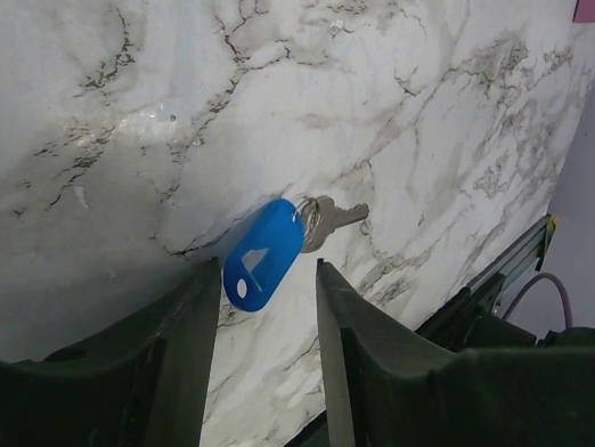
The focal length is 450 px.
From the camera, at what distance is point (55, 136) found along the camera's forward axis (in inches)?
3.85

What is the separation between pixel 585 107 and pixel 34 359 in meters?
0.670

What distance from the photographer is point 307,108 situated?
0.524ft

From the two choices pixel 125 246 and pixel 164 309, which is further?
pixel 125 246

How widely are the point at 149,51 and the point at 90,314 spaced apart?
7.2cm

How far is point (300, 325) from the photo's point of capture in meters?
0.214

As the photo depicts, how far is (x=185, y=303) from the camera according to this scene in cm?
10.5

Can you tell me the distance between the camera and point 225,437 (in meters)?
0.200

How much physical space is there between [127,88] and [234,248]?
0.198 ft

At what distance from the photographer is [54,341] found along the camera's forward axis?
0.116 metres

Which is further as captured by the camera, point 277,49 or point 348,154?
point 348,154

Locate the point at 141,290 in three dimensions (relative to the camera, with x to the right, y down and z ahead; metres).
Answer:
(-0.047, 0.020, 0.133)

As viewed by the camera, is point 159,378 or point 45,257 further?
point 45,257

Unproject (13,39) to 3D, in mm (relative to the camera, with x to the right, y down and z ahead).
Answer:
(-56, -36, 85)

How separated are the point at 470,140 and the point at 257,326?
0.644 feet

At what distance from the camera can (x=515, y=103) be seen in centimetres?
34.2

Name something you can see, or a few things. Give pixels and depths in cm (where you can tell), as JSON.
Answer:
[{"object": "ring", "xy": [309, 209]}, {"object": "blue tag", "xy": [263, 253], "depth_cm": 15.3}]

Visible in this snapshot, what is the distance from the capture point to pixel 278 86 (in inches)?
5.69
